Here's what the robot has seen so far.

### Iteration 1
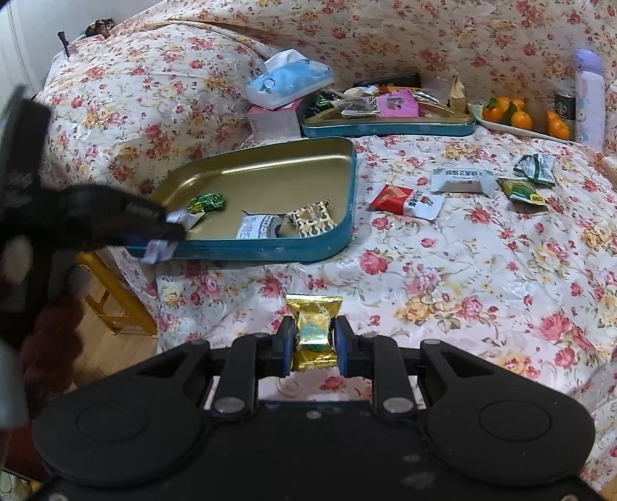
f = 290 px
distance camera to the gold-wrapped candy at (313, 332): 13.2cm.

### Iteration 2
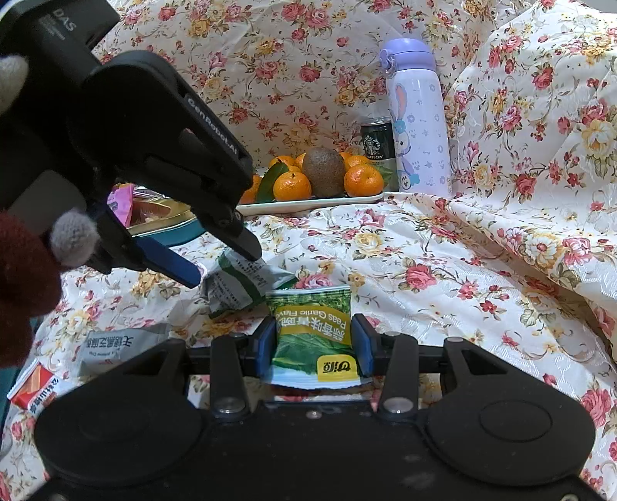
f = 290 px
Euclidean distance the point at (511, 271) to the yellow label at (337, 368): 16.4cm.
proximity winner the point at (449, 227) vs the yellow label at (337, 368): The yellow label at (337, 368).
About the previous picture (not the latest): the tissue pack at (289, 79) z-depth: 45.6cm.
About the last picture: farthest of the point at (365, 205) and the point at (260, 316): The point at (365, 205).
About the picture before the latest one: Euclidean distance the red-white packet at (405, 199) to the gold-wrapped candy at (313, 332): 21.0cm.
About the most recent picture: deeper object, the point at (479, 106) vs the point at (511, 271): The point at (479, 106).
